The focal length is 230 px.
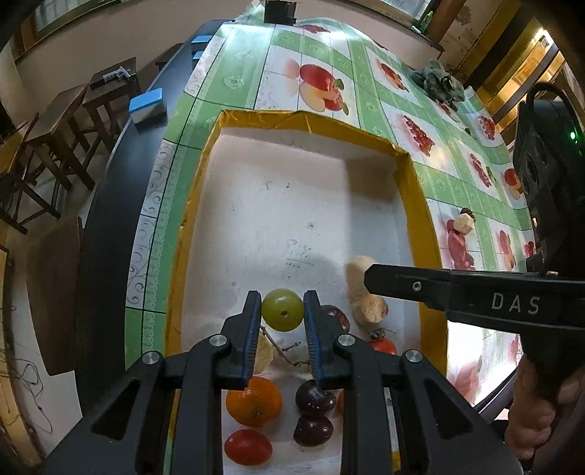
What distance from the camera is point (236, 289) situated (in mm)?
152

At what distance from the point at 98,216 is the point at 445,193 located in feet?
1.352

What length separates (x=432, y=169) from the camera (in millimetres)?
267

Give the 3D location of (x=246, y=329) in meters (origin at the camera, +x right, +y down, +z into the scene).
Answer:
(-0.014, 0.037, 0.087)

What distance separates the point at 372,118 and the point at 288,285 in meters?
0.267

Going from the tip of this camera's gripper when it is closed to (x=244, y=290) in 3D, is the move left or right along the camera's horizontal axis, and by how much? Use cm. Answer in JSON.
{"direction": "left", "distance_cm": 2.5}

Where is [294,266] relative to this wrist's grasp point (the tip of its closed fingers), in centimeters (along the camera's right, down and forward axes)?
(1.0, -1.5, 3.7)

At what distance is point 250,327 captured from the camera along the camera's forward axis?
0.089m

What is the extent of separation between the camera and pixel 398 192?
20.7cm

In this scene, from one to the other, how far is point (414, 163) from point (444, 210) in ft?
0.252

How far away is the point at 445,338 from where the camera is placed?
5.16 inches

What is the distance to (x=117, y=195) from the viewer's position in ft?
0.523

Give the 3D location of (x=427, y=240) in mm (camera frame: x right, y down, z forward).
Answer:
(129, 1, 168)

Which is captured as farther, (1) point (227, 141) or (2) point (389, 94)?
(2) point (389, 94)

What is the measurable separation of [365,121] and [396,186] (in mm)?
119

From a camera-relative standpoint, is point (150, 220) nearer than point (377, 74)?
Yes

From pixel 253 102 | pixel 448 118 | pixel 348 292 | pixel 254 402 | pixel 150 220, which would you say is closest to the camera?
pixel 254 402

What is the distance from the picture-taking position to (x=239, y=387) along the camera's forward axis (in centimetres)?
6.5

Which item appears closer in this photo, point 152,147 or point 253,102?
point 152,147

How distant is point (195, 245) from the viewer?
0.152 metres

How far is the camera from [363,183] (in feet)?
0.697

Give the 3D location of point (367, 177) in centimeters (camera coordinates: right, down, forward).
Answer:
(8.9, -6.4, 21.6)

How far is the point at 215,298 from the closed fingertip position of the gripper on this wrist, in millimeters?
48

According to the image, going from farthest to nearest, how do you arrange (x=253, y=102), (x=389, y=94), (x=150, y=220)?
(x=389, y=94) → (x=253, y=102) → (x=150, y=220)

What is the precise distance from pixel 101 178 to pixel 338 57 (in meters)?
0.367

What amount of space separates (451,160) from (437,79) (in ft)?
0.969

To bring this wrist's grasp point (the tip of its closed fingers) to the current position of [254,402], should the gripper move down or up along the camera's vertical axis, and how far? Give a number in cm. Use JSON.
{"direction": "down", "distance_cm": 5.9}
